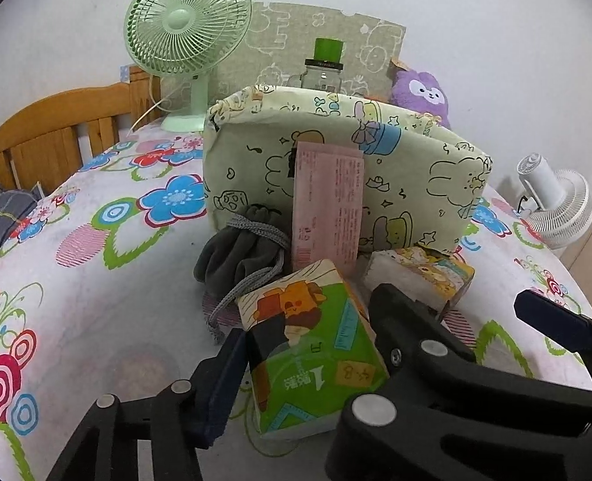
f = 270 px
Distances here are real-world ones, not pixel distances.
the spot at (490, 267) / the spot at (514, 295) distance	1.5 inches
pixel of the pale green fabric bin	(420, 185)
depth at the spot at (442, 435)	1.4 inches
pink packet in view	yes
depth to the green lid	16.1 inches
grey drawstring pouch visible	yes
